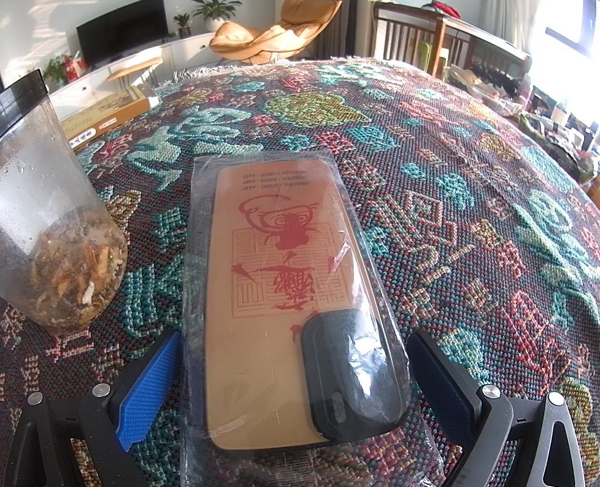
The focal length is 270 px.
**Out of pixel column 172, row 261 and pixel column 312, row 267, which one is the farther away?
A: pixel column 312, row 267
B: pixel column 172, row 261**
B: pixel column 172, row 261

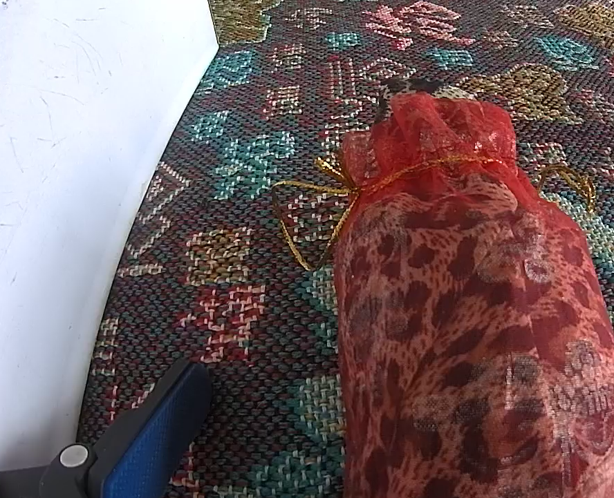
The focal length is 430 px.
**Out of pixel column 146, row 45 and pixel column 536, row 20, which one is the farther away?
A: pixel column 146, row 45
B: pixel column 536, row 20**
B: pixel column 536, row 20

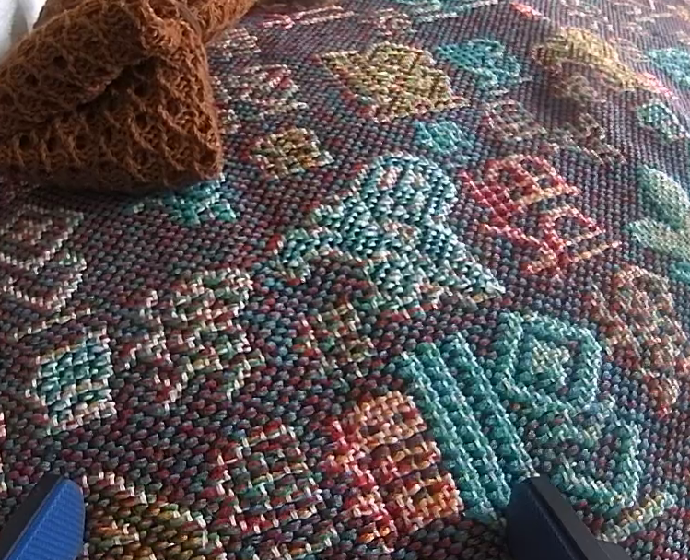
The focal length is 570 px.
**Out of pixel column 627, row 89 and pixel column 638, row 522, which one is the farther away?
A: pixel column 627, row 89
B: pixel column 638, row 522**
A: pixel column 627, row 89

